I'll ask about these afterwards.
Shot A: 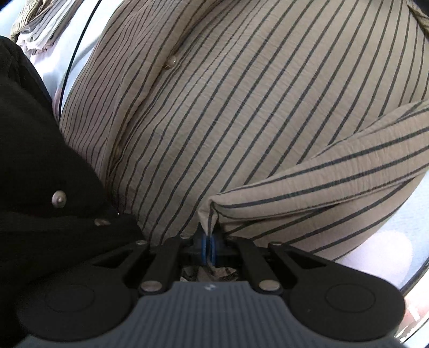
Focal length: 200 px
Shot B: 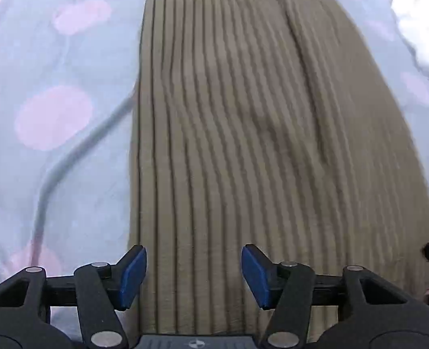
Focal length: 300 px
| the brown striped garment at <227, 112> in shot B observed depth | 0.260 m. |
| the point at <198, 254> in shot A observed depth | 0.092 m. |
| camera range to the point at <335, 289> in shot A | 0.048 m. |
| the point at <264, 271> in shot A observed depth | 0.065 m. |
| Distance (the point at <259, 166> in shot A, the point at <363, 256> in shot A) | 0.112 m. |
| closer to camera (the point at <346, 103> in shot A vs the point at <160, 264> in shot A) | The point at <160, 264> in shot A. |
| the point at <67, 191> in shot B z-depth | 0.229 m. |
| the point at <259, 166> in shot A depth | 0.139 m. |
